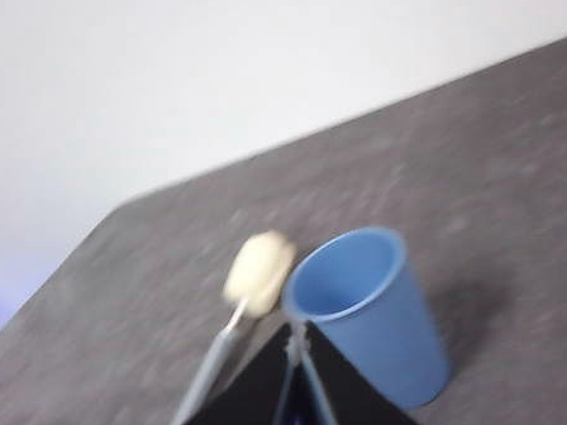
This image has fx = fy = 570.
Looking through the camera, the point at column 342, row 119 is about 0.861 meters away.
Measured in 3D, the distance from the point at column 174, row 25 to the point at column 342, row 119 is 0.282 meters.
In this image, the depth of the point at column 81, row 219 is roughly 1.176 meters.
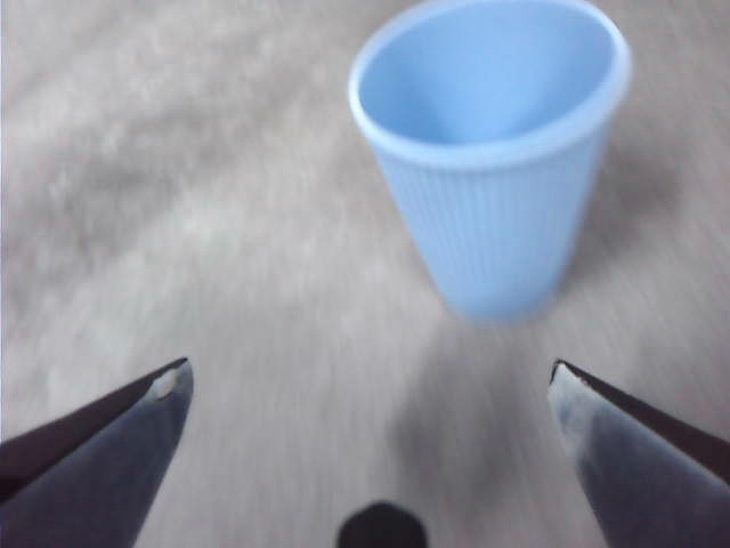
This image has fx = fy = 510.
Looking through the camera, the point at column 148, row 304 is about 0.279 meters away.
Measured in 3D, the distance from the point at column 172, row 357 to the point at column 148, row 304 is 0.042 meters.
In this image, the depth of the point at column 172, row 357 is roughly 0.254 meters.
